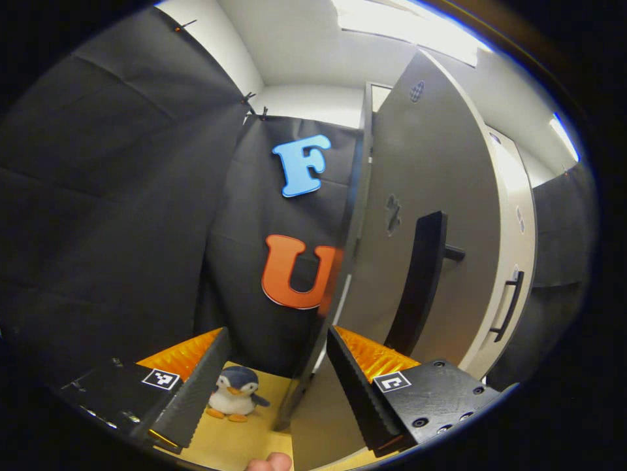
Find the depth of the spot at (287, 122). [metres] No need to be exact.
1.11 metres, roughly.

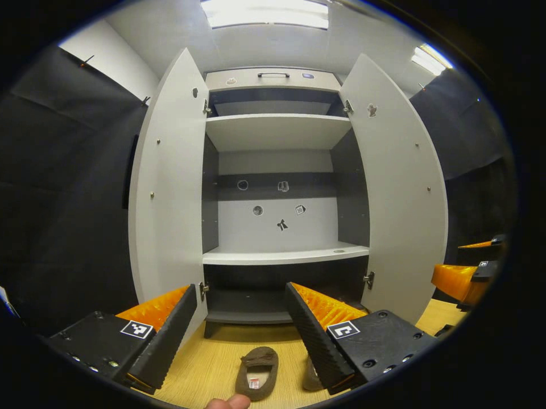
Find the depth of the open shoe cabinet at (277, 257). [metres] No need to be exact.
0.47 metres, roughly.

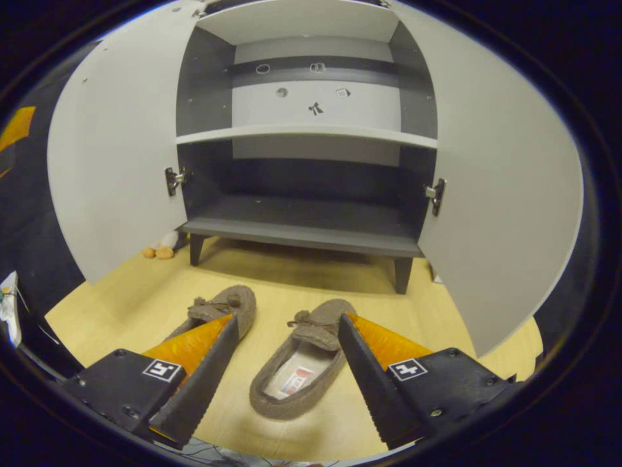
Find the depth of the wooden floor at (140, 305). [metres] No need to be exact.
0.28 metres, roughly.

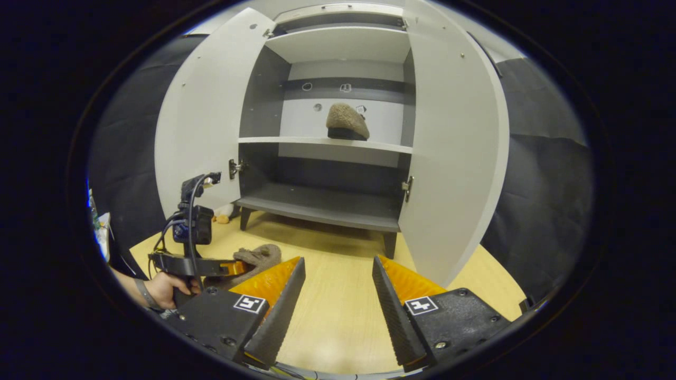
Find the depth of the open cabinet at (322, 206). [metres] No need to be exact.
0.46 metres, roughly.

